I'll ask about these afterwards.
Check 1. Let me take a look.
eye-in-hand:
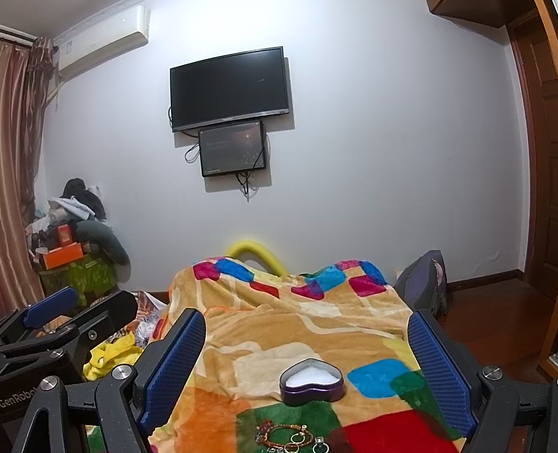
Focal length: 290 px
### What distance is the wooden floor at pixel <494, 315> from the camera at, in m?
1.34 m

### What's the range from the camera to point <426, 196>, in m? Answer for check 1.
1.65 m

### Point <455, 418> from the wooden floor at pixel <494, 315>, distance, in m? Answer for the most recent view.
1.87 m

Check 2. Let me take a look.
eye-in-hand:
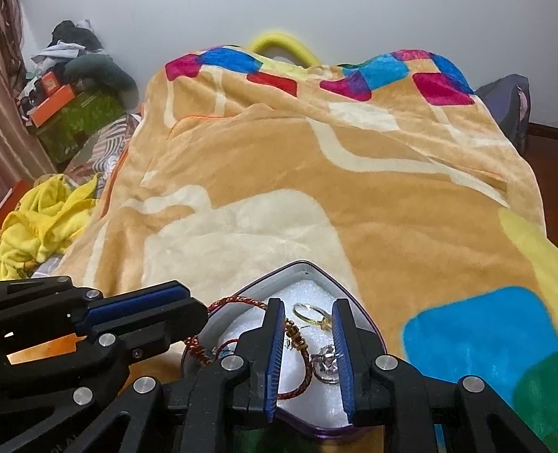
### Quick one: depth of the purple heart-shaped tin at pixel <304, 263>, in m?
0.17 m

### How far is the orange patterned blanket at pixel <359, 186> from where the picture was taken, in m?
0.23 m

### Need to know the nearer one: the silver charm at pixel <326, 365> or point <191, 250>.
the silver charm at pixel <326, 365>

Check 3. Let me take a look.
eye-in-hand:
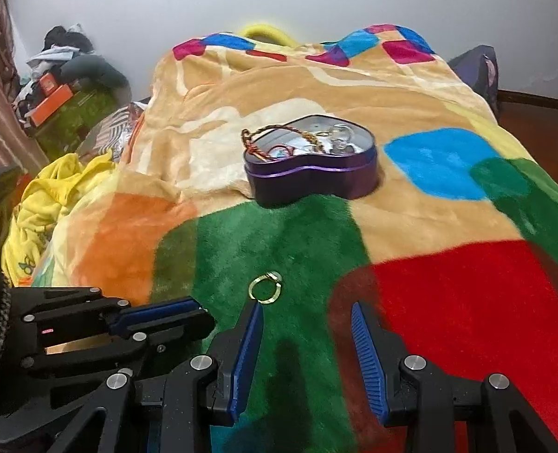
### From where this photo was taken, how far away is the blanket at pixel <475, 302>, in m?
0.12 m

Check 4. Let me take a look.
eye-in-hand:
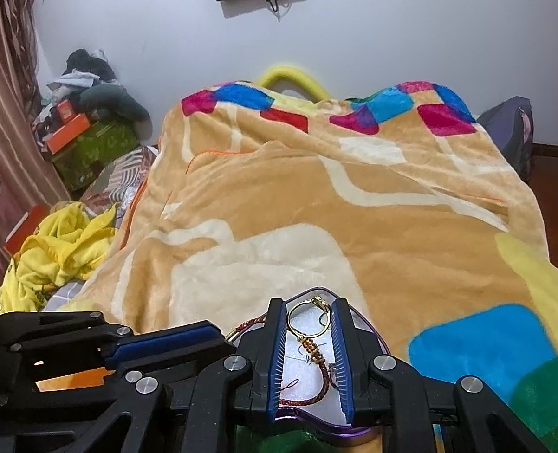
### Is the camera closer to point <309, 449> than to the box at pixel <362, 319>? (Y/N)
Y

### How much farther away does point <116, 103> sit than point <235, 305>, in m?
1.16 m

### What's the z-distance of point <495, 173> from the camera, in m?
0.38 m

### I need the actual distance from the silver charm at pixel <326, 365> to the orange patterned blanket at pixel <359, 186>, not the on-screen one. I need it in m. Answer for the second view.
0.15 m

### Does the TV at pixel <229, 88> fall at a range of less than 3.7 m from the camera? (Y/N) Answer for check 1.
Y

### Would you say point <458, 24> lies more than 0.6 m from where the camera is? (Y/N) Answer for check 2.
Y

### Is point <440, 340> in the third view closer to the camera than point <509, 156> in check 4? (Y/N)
Y

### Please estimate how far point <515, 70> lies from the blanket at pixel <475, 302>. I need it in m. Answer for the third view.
1.84 m

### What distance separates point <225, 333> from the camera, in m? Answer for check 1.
0.63 m

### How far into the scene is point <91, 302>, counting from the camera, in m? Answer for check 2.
0.11 m

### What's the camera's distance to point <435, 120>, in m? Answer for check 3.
0.24 m

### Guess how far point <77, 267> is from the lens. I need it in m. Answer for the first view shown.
1.47 m

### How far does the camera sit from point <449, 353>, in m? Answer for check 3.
0.11 m

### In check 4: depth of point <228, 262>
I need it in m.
0.27 m

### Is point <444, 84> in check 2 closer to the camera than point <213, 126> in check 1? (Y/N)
Y

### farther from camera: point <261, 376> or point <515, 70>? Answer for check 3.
point <515, 70>

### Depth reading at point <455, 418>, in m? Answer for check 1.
0.06 m

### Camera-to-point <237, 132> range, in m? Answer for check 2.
0.29 m

